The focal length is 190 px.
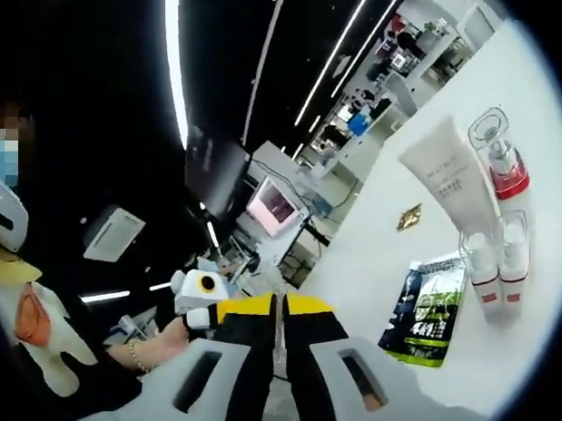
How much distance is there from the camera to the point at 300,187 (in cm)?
418.7

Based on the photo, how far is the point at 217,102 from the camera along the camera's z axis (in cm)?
258.2

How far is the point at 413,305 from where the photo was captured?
19.9 centimetres

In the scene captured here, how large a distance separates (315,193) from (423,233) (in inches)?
148.95

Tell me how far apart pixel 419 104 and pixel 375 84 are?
372.0cm

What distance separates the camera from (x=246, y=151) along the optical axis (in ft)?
2.113

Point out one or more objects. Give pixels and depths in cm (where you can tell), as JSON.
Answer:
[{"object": "red-collared bottle", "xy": [504, 168]}, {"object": "green sachet", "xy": [427, 311], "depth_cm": 16.9}, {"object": "white tube", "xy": [449, 182]}]

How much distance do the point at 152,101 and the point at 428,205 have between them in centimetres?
254.4

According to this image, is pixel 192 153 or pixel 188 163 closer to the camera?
pixel 192 153

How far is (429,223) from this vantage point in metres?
0.287

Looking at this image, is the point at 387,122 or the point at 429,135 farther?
the point at 387,122

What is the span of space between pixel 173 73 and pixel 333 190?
3.408m

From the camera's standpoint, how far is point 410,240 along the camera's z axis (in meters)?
0.312

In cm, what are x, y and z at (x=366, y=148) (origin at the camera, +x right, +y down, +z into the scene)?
(121.5, -88.2, 244.6)

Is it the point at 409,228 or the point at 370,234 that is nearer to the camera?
the point at 409,228

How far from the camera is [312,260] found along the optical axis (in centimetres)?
219.4

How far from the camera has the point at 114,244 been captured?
2.132 metres

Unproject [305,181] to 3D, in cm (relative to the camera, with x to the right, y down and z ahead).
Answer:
(52.5, -63.2, 406.8)
